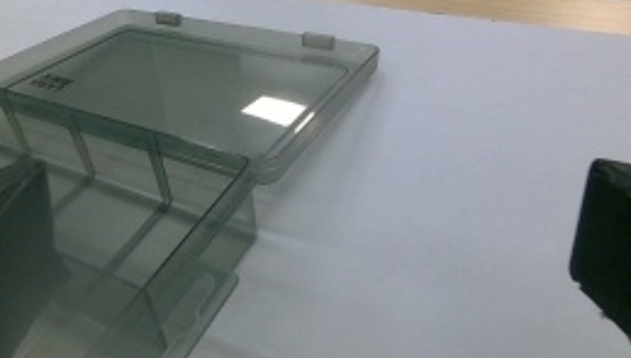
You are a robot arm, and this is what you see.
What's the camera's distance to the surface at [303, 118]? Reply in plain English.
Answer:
From where the picture was taken, the surface at [303, 118] is about 0.254m away.
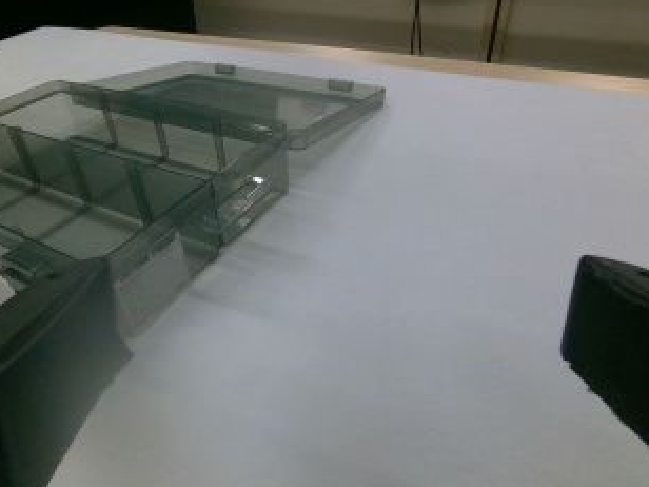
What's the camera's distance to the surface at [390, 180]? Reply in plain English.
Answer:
From where the picture was taken, the surface at [390, 180] is about 0.269m away.
